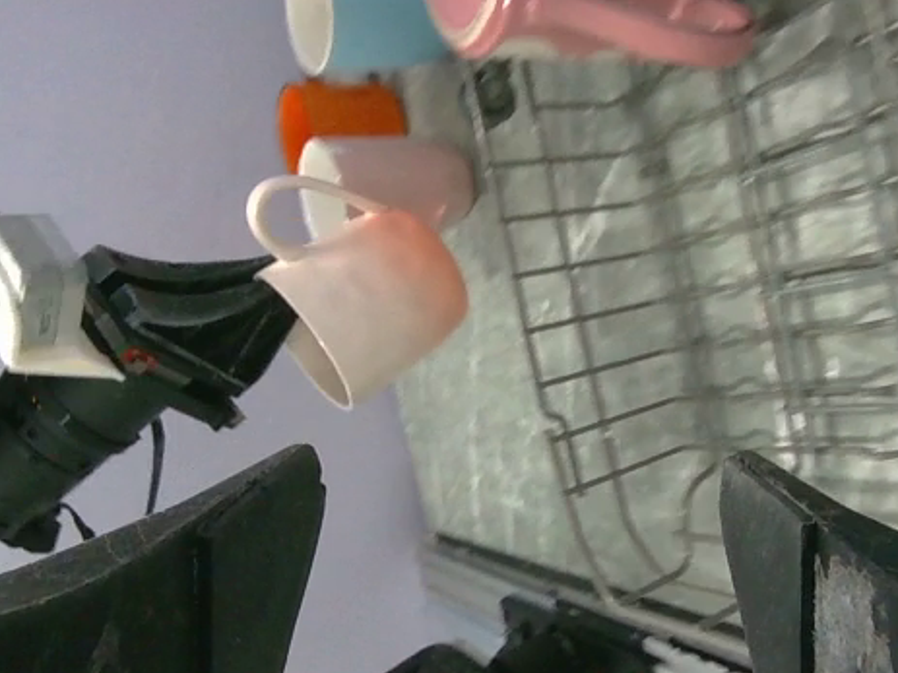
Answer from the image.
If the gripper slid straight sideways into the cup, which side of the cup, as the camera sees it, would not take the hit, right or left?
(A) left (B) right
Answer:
A
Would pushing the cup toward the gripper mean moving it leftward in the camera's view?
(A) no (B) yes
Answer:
A
